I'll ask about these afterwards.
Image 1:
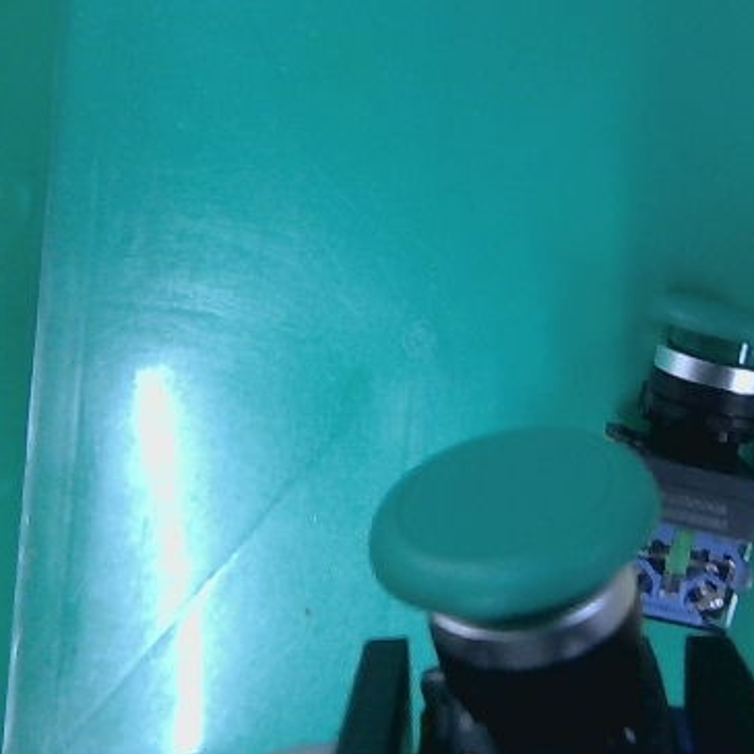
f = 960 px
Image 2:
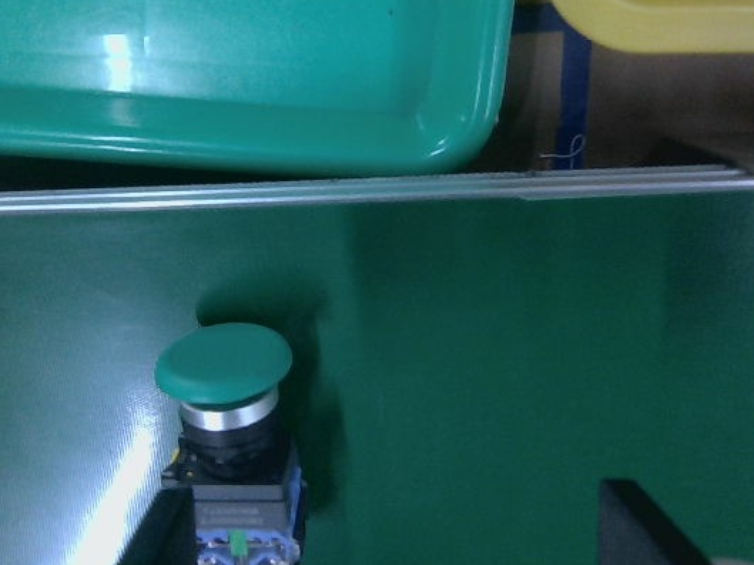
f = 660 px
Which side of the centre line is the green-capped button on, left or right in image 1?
Right
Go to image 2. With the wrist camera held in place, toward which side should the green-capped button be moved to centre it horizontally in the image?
Right
